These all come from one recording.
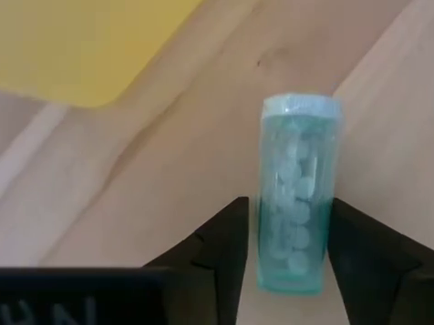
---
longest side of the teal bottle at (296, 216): 6.8 cm.
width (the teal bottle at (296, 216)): 2.5 cm.
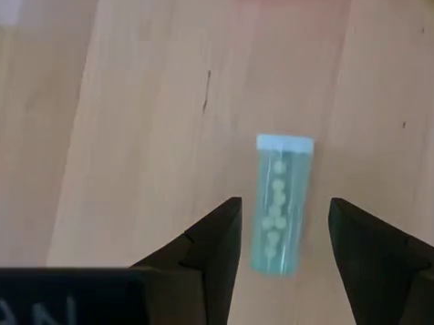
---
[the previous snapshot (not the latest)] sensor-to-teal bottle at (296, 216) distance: 10.0 cm.
